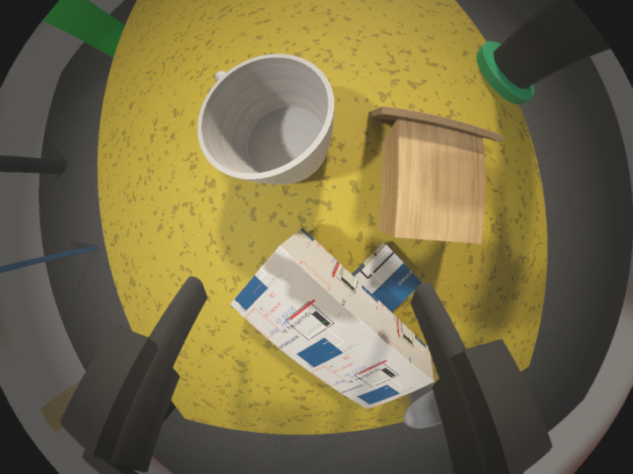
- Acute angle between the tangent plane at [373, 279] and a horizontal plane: 0°
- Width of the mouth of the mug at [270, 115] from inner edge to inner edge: 8 centimeters
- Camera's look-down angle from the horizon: 82°
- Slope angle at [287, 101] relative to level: 83°
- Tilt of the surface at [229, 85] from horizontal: 88°
